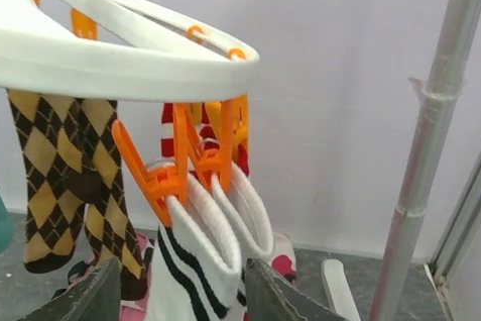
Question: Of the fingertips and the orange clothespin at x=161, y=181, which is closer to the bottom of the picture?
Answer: The fingertips

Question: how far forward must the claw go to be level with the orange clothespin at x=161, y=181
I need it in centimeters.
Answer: 5.6 cm

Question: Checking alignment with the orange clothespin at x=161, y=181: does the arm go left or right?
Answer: Left

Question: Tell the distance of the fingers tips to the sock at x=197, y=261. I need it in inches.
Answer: 2.0 in

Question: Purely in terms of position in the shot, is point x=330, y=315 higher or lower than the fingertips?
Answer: Lower

